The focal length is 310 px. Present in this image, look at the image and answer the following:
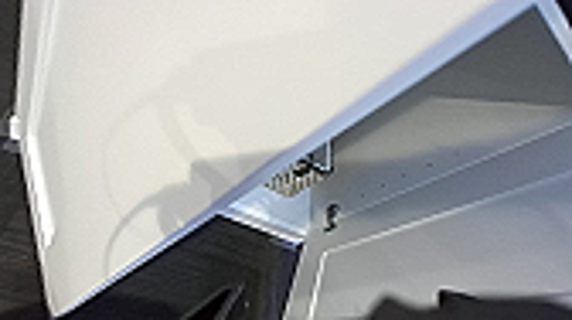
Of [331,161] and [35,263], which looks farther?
[331,161]

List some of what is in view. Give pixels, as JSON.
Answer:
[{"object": "white wardrobe door panel", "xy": [212, 110]}]

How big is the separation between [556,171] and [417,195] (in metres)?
0.259

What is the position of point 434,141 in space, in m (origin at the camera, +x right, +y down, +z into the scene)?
(0.375, -0.068, 0.753)

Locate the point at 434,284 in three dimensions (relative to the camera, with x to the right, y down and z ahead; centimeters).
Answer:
(27.7, 21.1, 55.5)

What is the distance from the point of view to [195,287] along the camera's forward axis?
777 mm

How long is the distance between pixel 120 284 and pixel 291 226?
500 mm

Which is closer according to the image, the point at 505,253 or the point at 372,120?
the point at 505,253

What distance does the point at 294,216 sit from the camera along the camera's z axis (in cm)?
100.3

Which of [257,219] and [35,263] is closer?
[35,263]

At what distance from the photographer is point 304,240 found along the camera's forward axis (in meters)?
0.978

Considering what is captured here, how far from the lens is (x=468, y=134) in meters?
0.682

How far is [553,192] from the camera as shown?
1.605 feet

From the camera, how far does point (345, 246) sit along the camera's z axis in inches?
31.95

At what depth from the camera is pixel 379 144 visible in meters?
0.915

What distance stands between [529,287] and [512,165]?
9.31 inches

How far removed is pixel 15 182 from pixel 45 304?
10.13 inches

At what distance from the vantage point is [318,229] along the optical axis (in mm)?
948
